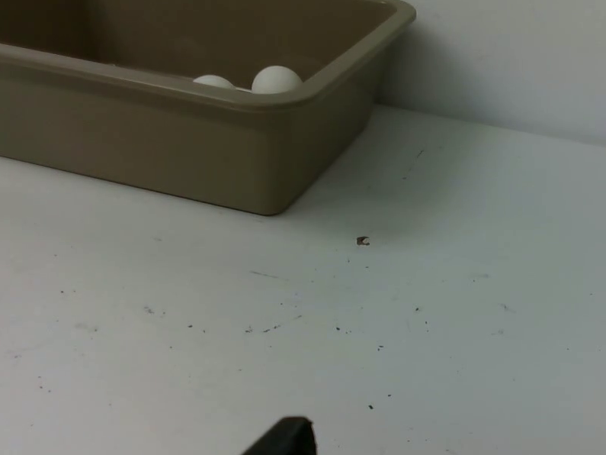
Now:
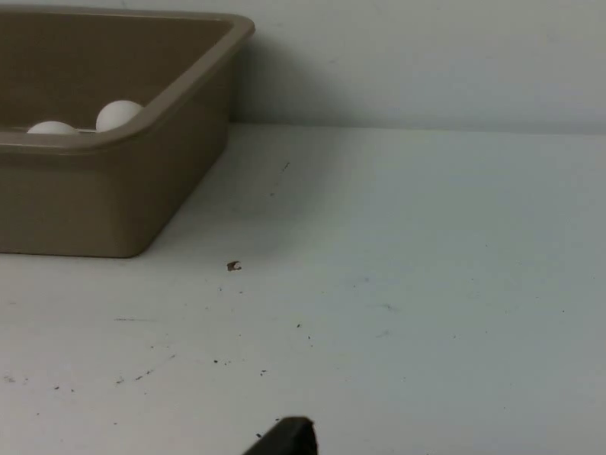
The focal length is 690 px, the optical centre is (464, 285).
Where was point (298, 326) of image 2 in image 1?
[416, 309]
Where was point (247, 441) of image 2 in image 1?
[357, 411]
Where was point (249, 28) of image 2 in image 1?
[411, 15]
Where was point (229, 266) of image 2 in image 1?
[359, 240]
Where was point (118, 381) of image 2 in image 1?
[246, 330]
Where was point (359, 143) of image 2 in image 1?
[493, 142]
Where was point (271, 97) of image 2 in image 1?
[416, 84]
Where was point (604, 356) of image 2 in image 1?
out of view
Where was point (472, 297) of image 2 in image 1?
[589, 312]
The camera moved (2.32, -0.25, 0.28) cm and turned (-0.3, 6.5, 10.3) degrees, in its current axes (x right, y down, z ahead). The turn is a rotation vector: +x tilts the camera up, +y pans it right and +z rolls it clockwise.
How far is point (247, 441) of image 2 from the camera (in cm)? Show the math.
Same point in image 1: (357, 411)
Lens distortion: small
With the camera's turn undone = (357, 411) rotated by (0.3, -6.5, -10.3) degrees = (300, 435)
Shift in x = 300 - 247 = 53 px
Pixels from centre = 300 - 464 = -164 px
Depth = (focal length * move right - pixels from centre * move ahead) / shift = (690 * 2.32 - (-164) * 0.28) / 53 = (1600.8 - (-45.92)) / 53 = 1646.72 / 53 = 31.1 cm
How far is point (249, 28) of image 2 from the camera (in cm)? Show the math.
Same point in image 1: (411, 15)
Lens distortion: small
With the camera's turn undone = (411, 15) rotated by (0.3, -6.5, -10.3) degrees = (282, 27)
Shift in x = 282 - 249 = 33 px
Pixels from centre = 282 - 464 = -182 px
Depth = (focal length * move right - pixels from centre * move ahead) / shift = (690 * 2.32 - (-182) * 0.28) / 33 = (1600.8 - (-50.96)) / 33 = 1651.76 / 33 = 50.1 cm
